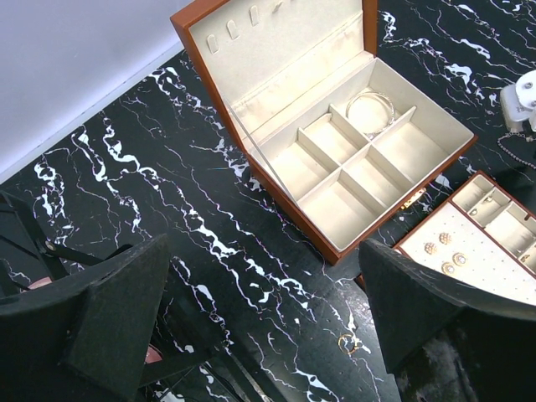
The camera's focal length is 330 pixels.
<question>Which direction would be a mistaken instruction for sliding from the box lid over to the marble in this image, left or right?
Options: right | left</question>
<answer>right</answer>
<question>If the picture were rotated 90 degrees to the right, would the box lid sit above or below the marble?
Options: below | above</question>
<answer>below</answer>
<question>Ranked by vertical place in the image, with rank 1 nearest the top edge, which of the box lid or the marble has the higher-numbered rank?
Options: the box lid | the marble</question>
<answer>the marble</answer>
